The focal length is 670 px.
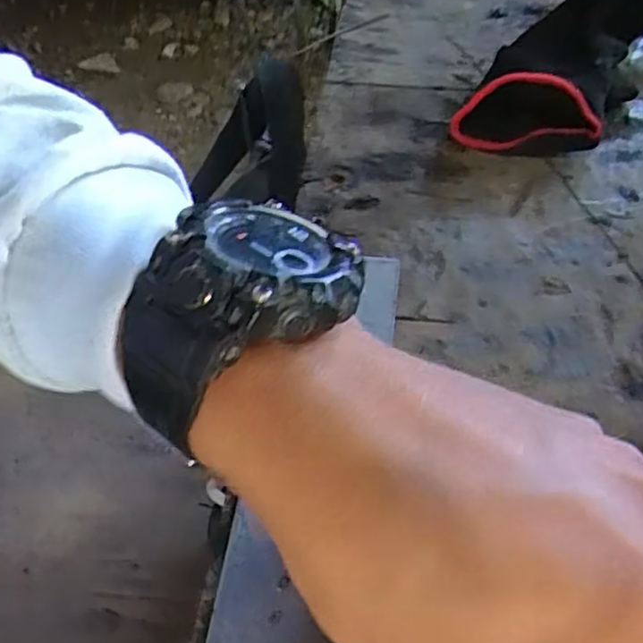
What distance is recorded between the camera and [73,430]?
3.831 ft

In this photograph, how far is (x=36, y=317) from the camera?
0.164 meters

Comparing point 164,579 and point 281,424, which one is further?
point 164,579

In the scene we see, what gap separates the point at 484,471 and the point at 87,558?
97.7 centimetres

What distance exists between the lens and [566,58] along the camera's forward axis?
0.374 meters

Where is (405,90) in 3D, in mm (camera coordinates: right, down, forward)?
(48, -130, 391)

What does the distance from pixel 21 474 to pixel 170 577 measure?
0.329m

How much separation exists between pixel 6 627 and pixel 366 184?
911 mm

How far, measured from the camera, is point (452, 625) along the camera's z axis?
4.98 inches

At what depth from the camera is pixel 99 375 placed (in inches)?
6.45

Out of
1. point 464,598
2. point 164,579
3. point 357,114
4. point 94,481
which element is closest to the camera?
point 464,598

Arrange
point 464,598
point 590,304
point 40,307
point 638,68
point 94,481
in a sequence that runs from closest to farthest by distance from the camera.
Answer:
1. point 464,598
2. point 40,307
3. point 590,304
4. point 638,68
5. point 94,481

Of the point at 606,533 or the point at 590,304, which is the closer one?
the point at 606,533

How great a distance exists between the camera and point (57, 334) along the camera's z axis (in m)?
0.163

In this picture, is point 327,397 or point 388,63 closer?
point 327,397

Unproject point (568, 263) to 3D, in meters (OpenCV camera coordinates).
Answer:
(0.109, -0.025, 0.301)

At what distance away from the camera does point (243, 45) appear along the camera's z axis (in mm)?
2022

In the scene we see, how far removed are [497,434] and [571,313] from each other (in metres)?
0.162

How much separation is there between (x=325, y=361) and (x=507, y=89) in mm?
254

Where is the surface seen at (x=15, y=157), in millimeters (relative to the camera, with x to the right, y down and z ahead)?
(-78, -42, 174)

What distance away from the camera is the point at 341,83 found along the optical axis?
1.305 feet

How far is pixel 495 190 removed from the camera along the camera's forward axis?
0.336m

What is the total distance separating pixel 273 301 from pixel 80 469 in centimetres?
107.1
